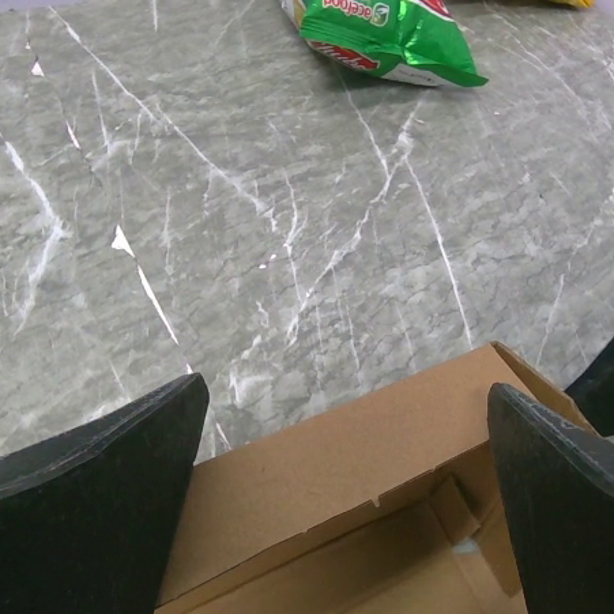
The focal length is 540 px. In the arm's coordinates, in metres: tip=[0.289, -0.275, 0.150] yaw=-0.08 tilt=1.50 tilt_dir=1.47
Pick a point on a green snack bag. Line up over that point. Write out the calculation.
Green snack bag: pixel (411, 41)
Spot straight below the gripper: (341, 404)
Offset right in the picture ≈ 0.052 m
Offset up in the picture ≈ 0.362 m
Picture right, in the arm's axes = (cos(yaw), sin(yaw)) = (cos(-0.08), sin(-0.08)) = (0.997, -0.080)
Picture up, in the arm's axes = (-sin(yaw), cos(yaw)) = (0.080, 0.997)
Move = offset right × picture right + offset up × picture up = 0.052 × (0.997, -0.080) + 0.362 × (0.080, 0.997) = (0.081, 0.357) m
Goal = tip + move = (0.289, -0.275) + (0.081, 0.357) = (0.370, 0.082) m
Distance to move = √(0.081² + 0.357²) = 0.366 m
Lined up already (within 0.02 m)? 0.366 ≥ 0.02, so no
